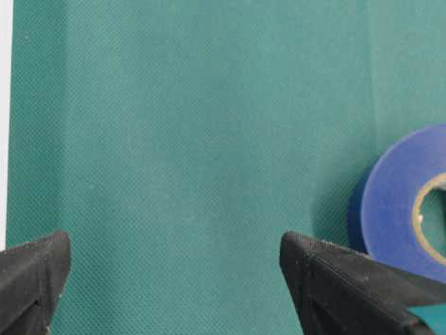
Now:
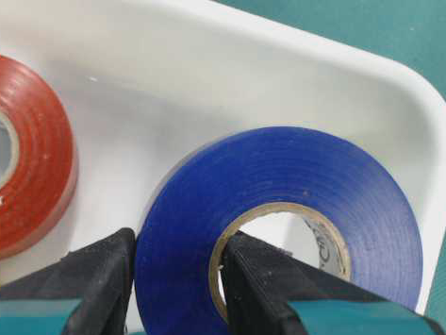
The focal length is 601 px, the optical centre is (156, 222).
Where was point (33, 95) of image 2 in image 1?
out of view
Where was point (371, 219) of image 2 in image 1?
out of view
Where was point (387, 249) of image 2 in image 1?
out of view
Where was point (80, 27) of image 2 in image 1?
out of view
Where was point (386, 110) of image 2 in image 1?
out of view
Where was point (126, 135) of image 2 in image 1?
out of view
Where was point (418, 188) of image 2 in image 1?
out of view
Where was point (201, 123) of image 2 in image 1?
out of view
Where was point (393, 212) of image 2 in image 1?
out of view
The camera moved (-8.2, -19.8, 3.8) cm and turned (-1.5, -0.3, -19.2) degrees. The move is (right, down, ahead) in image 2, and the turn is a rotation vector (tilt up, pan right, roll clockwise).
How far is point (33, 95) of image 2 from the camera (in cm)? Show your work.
Match in image 1: out of view, so can't triangulate
Estimated depth ≈ 20.6 cm
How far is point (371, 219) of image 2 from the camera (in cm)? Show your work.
Match in image 1: out of view, so can't triangulate
Estimated depth ≈ 13.7 cm
